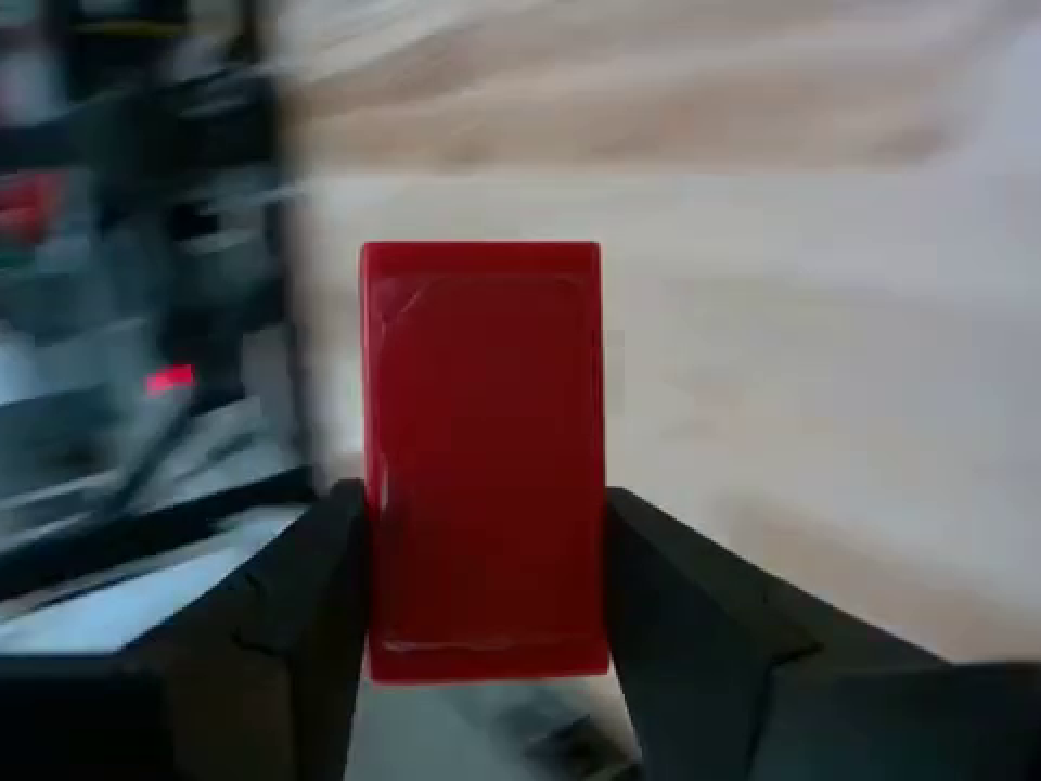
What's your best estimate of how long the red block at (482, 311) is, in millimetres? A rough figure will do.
61 mm.
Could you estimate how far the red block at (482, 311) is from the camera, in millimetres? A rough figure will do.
100 mm.
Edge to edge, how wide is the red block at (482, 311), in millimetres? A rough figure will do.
33 mm.
